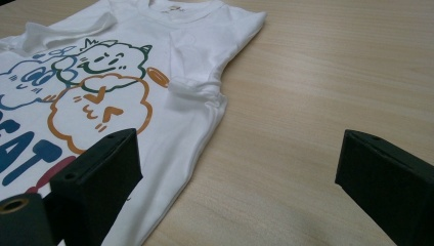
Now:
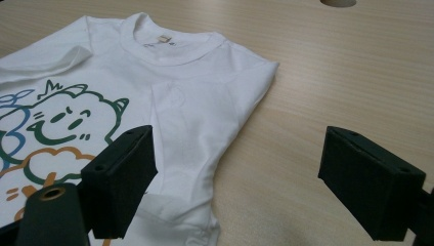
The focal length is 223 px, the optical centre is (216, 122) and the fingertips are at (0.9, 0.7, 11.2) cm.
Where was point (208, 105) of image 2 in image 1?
[213, 39]
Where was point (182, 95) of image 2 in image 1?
[193, 37]
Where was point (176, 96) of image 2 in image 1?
[189, 38]
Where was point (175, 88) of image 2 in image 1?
[187, 33]
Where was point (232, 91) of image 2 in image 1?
[231, 29]
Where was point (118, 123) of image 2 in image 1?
[146, 58]
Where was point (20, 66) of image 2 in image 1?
[63, 30]
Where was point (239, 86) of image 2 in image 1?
[236, 27]
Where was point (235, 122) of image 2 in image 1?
[235, 45]
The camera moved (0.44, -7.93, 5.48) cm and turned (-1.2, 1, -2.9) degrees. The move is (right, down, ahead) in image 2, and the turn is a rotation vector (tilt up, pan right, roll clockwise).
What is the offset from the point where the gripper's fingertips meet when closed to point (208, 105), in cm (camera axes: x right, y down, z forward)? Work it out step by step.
In image 1: (213, 39)
Lens distortion: small
Without the rotation = (213, 39) rotated by (1.2, -1, 2.9) degrees = (213, 33)
Disparity in y = 33 - 105 = -72 px
Pixels from centre = 33 - 122 = -89 px
Depth = (focal length × move down - pixels from centre × move ahead) / disparity = (223 × (-7.93) - (-89) × 5.48) / (-72) = (-1768.39 - (-487.72)) / (-72) = -1280.67 / (-72) = 17.8 cm
Right of the camera = (x - centre x) × depth / focal length = (208 - 216) × 17.8 / 223 = -0.6 cm
Down from the camera = (y - centre y) × depth / focal length = (105 - 122) × 17.8 / 223 = -1.4 cm
From the fingertips = (right, down, depth) - fingertips = (-0.6, -1.4, 17.8) - (0.9, 0.7, 11.2) = (-1.5, -2.1, 6.6) cm
Between the fingers? no
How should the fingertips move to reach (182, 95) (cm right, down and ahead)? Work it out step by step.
In image 1: (193, 37)
Lens distortion: small
Without the rotation = (193, 37) rotated by (1.2, -1, 2.9) degrees = (193, 30)
Disparity in y = 30 - 95 = -65 px
Pixels from centre = 30 - 122 = -92 px
Depth = (focal length × move down - pixels from centre × move ahead) / disparity = (223 × (-7.93) - (-92) × 5.48) / (-65) = (-1768.39 - (-504.16)) / (-65) = -1264.23 / (-65) = 19.4 cm
Right of the camera = (x - centre x) × depth / focal length = (182 - 216) × 19.4 / 223 = -3.0 cm
Down from the camera = (y - centre y) × depth / focal length = (95 - 122) × 19.4 / 223 = -2.3 cm
From the fingertips = (right, down, depth) - fingertips = (-3.0, -2.3, 19.4) - (0.9, 0.7, 11.2) = (-3.9, -3.0, 8.2) cm
Between the fingers? no
